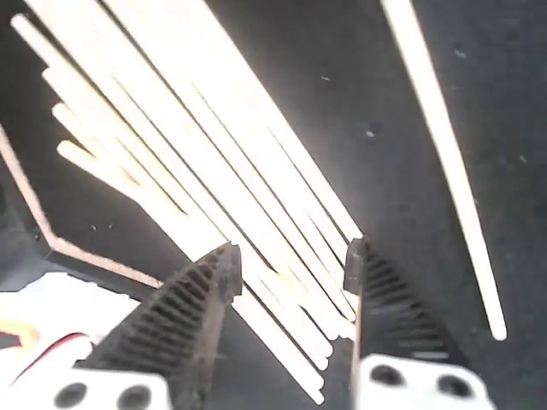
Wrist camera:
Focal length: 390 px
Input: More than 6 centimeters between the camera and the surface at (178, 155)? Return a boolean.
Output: True
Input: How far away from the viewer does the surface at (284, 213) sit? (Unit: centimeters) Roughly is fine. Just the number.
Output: 15
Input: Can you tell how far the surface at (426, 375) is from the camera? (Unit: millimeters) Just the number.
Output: 76
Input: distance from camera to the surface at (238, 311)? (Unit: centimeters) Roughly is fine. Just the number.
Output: 19
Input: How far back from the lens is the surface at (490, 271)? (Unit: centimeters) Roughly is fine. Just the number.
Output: 16
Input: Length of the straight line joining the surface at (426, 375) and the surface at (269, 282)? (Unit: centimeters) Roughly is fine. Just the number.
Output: 10
